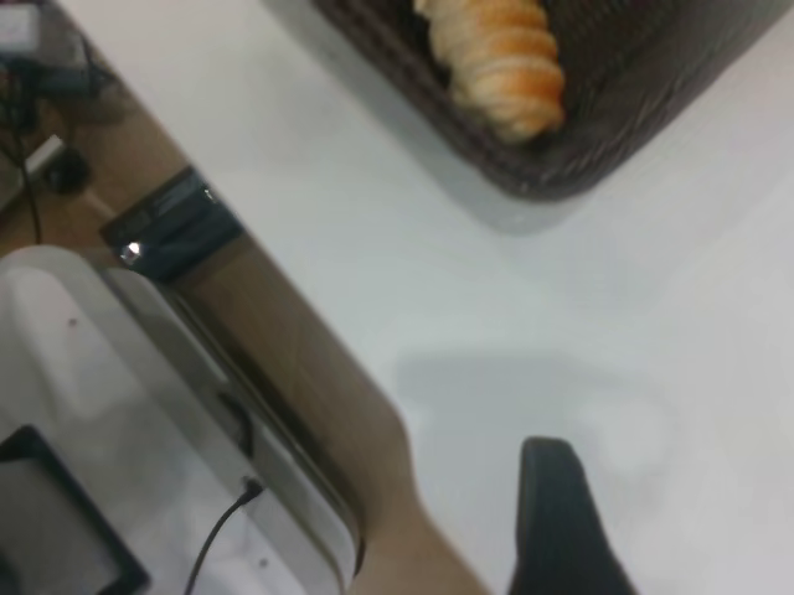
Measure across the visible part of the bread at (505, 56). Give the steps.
True size ≈ 5.6 cm
Edges: (451, 78), (553, 37)
Apparent size = √((553 − 451)² + (78 − 37)²) = 110 px
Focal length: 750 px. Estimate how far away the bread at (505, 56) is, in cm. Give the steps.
Depth = focal length × true size / apparent size = 750 × 5.6 / 110 = 38.2 cm
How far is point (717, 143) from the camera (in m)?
0.42
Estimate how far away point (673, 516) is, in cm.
41.1
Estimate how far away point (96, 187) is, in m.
1.34
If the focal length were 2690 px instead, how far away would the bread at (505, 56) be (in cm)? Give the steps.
Depth = focal length × true size / apparent size = 2690 × 5.6 / 110 = 136.9 cm
